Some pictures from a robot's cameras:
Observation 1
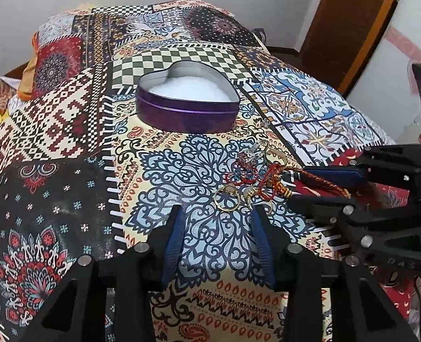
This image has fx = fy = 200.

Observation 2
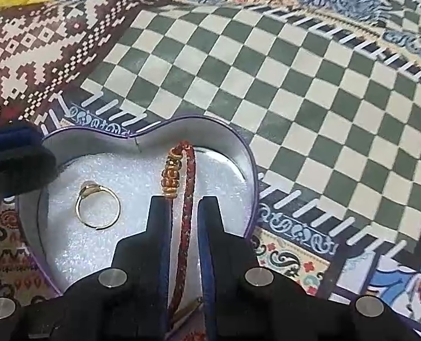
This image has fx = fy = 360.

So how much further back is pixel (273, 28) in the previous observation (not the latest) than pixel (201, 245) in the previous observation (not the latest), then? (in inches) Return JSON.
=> {"value_in": 53.8}
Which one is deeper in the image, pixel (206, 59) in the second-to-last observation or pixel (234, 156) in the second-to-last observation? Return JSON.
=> {"value": "pixel (206, 59) in the second-to-last observation"}
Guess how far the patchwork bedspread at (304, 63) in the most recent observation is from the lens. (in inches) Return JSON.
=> {"value_in": 7.5}
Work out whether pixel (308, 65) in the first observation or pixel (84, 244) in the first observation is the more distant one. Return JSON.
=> {"value": "pixel (308, 65) in the first observation"}
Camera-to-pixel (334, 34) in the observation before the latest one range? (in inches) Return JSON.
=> {"value_in": 48.7}
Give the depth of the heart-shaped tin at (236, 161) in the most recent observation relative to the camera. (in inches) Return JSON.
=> {"value_in": 5.8}
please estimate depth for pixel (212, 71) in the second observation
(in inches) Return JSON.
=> {"value_in": 7.6}
